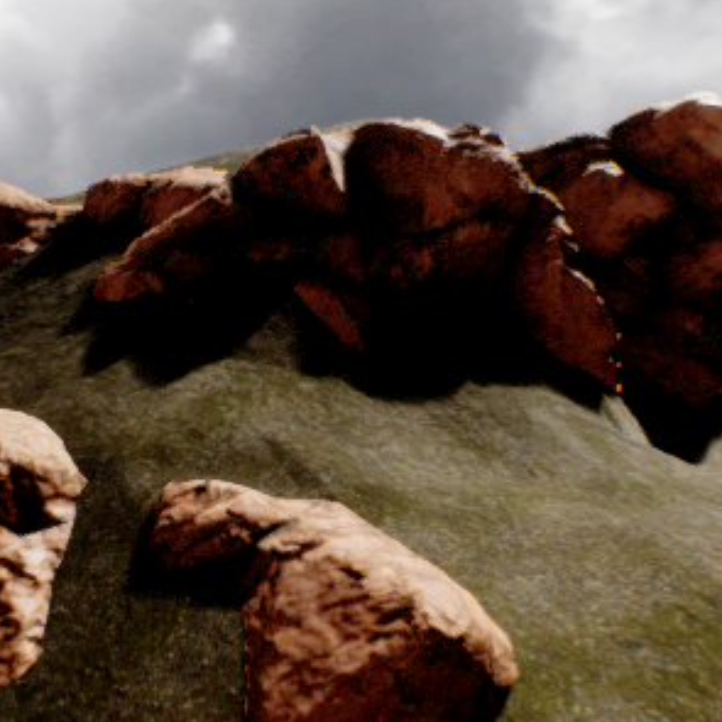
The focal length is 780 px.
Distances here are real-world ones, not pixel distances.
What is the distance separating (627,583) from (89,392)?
351 inches

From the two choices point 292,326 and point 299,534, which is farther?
point 292,326

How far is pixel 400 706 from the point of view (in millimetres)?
7289

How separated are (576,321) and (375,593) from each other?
11.3m

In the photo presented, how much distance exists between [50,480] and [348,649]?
18.3 ft

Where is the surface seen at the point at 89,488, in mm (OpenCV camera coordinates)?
(-4001, 1876, 10961)

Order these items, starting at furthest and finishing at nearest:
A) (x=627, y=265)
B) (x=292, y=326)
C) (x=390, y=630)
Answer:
(x=627, y=265)
(x=292, y=326)
(x=390, y=630)

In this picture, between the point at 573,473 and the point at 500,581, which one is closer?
the point at 500,581

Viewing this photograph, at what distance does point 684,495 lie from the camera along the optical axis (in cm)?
1410

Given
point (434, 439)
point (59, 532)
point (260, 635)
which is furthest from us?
point (434, 439)

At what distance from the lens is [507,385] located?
15765mm

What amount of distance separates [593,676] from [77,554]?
21.0 feet

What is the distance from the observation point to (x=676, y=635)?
957 centimetres

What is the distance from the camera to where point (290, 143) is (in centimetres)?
1742

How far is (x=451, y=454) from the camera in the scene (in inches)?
517

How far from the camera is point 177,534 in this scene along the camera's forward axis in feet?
31.8

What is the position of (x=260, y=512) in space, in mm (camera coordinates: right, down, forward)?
(-1289, 1912, 9637)

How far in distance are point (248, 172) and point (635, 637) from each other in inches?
495

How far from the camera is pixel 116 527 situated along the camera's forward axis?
1022 centimetres

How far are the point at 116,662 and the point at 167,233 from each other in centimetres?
1058

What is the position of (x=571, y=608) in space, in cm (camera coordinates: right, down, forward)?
(243, 295, 960)

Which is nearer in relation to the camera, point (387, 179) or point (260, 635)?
point (260, 635)

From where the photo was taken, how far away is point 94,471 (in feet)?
36.9
